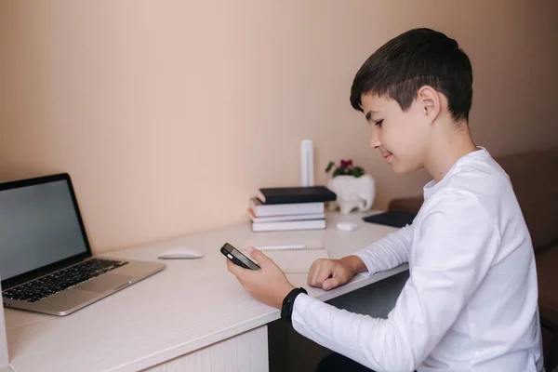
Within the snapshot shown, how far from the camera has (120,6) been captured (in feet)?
4.23

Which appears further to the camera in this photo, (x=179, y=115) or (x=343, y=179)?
(x=343, y=179)

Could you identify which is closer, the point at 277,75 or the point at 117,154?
the point at 117,154

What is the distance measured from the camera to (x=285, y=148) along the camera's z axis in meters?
1.70

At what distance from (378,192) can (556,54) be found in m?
1.74

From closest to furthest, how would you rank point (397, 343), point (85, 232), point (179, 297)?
1. point (397, 343)
2. point (179, 297)
3. point (85, 232)

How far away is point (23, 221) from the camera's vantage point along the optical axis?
3.61 feet

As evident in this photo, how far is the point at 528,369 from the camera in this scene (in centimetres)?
88

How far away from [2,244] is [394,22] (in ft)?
5.05

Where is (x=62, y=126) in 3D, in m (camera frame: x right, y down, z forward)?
(-0.52, -0.14, 1.23)

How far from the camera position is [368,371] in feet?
3.82

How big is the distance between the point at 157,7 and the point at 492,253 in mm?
1041

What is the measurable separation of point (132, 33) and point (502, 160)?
175 centimetres

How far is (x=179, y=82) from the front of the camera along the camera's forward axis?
56.1 inches

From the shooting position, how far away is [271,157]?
1.67 metres

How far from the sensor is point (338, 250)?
4.26 ft

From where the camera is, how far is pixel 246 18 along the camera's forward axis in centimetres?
153

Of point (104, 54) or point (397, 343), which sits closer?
point (397, 343)

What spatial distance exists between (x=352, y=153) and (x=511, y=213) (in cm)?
107

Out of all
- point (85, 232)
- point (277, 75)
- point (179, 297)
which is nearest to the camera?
point (179, 297)

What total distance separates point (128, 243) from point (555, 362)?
1.10 m

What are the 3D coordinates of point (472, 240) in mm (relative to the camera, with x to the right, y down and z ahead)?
(293, 82, 769)

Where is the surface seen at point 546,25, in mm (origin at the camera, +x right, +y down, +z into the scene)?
(1492, -895, 2840)
